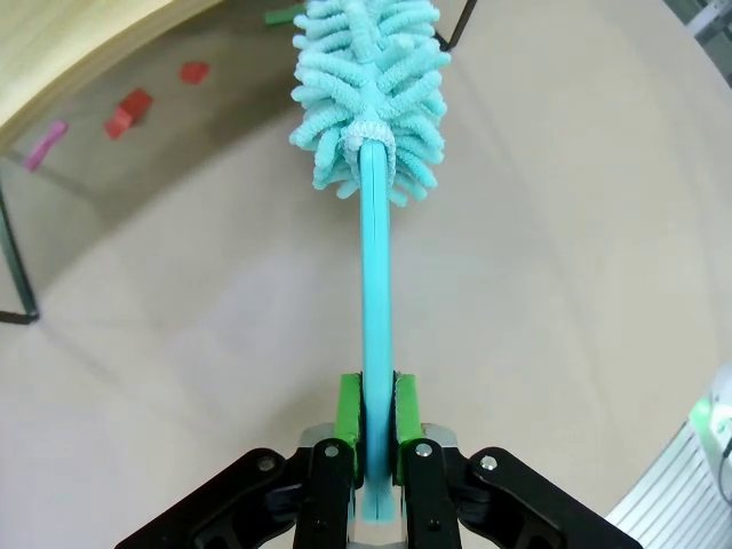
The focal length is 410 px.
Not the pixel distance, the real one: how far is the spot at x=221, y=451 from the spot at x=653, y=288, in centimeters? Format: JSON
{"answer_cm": 36.6}
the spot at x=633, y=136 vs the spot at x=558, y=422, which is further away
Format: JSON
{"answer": "spot at x=633, y=136"}
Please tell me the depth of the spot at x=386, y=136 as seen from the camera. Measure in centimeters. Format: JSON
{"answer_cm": 14.1}
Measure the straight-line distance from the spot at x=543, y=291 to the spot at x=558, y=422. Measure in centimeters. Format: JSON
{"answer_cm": 10.0}
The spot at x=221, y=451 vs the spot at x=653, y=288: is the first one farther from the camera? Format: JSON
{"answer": false}
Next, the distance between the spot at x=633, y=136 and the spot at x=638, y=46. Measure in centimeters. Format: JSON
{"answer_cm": 14.9}
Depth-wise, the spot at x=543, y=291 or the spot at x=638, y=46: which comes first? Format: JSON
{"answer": "spot at x=543, y=291"}
